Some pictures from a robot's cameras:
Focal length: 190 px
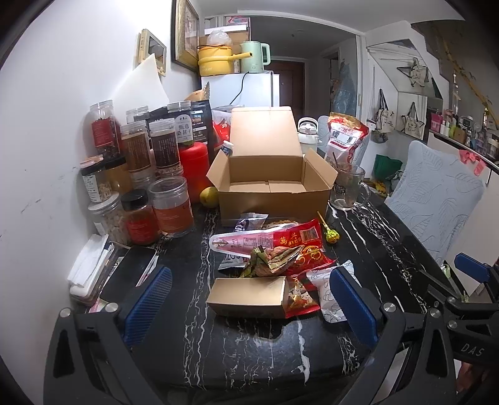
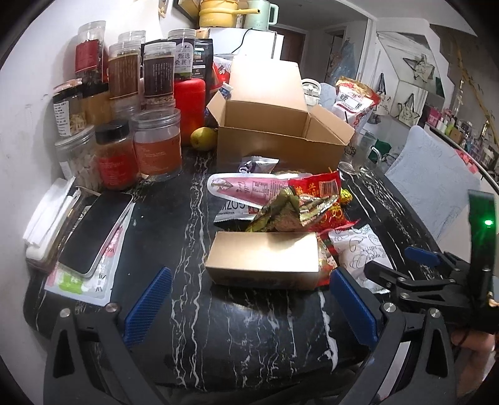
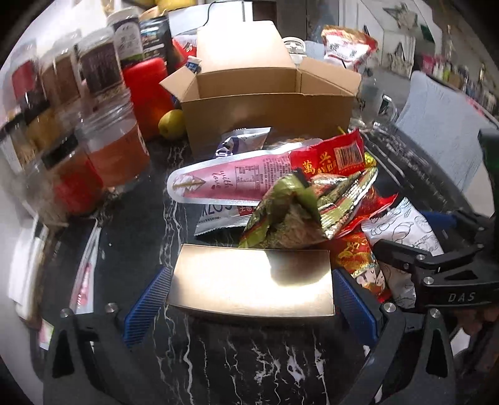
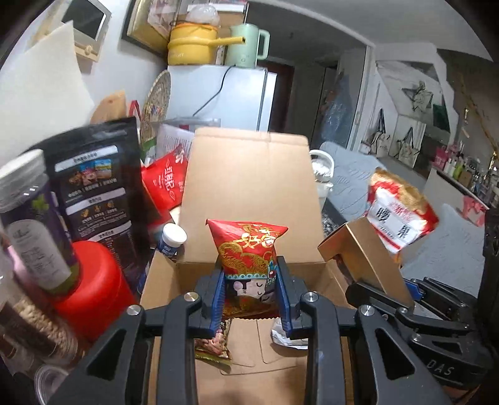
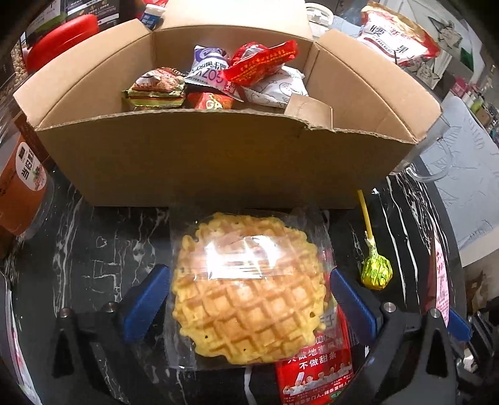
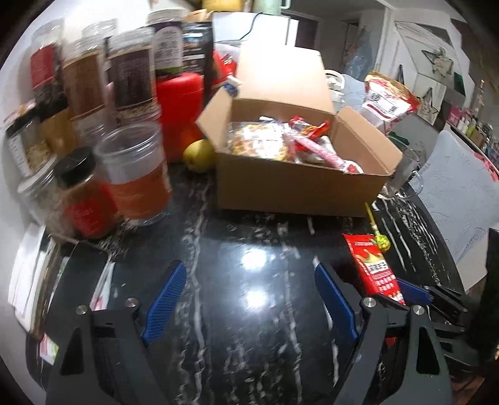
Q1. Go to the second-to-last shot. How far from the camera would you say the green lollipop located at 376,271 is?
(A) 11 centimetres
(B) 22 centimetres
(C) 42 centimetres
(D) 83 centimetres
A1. A

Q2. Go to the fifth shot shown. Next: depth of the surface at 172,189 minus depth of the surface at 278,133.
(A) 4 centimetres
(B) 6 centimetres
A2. A

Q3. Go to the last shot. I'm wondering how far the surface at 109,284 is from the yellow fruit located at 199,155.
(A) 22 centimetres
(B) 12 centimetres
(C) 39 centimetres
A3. A

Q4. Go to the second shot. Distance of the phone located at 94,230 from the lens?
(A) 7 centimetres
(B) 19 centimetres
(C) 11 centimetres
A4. B

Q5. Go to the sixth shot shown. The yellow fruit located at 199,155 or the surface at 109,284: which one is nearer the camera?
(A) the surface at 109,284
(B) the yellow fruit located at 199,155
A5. A

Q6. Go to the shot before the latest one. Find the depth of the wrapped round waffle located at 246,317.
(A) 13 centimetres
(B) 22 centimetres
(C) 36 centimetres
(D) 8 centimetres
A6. D

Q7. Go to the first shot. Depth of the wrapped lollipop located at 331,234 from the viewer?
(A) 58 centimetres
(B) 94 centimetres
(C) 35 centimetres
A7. C

